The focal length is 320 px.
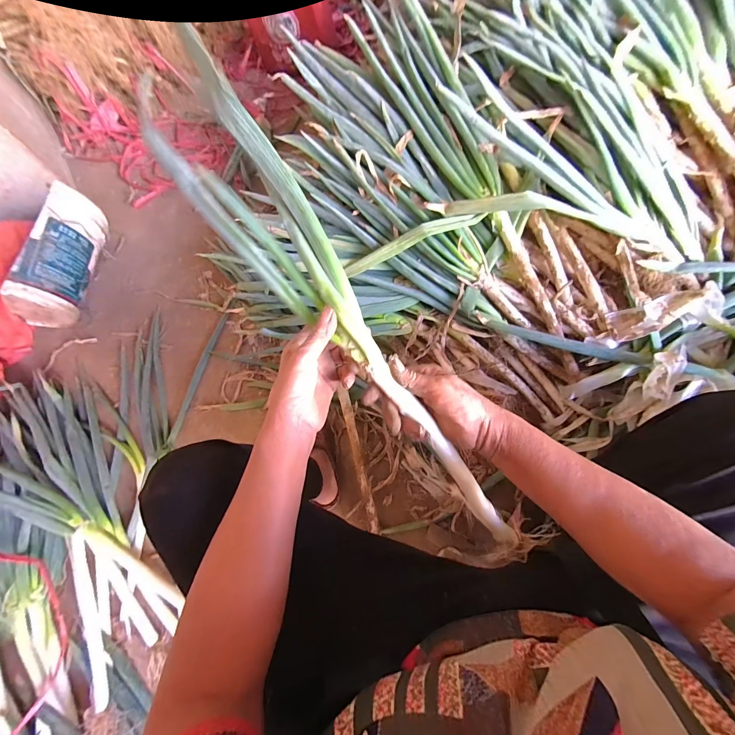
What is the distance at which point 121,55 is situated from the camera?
1132 millimetres

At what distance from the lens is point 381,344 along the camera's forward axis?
0.783m

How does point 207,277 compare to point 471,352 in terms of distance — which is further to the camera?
point 207,277

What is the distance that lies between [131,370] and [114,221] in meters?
0.541

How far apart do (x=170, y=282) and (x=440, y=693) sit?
3.623 feet

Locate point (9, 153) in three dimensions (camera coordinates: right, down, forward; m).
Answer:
(-1.076, -0.643, 0.951)

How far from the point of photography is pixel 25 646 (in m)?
0.640

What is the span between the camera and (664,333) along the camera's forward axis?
608 millimetres

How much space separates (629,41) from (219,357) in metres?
1.072

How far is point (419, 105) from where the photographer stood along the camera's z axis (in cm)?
60.3

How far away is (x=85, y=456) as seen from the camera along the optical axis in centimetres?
75.3

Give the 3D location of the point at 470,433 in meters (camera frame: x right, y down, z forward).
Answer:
(0.105, 0.067, 0.320)

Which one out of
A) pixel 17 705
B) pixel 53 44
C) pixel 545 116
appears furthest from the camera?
pixel 53 44

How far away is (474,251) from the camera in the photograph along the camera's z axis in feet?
2.044

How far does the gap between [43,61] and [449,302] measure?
1.502 m

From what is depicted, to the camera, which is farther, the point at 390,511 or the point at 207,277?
the point at 207,277

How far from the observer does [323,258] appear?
0.300m

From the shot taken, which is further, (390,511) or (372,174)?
(390,511)

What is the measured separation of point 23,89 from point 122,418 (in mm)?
1281

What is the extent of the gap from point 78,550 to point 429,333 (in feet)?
2.951

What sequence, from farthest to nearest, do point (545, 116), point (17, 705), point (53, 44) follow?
point (53, 44), point (17, 705), point (545, 116)

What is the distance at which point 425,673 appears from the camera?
0.237m

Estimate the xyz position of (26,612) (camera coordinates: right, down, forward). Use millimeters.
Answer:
(-707, 509, 657)
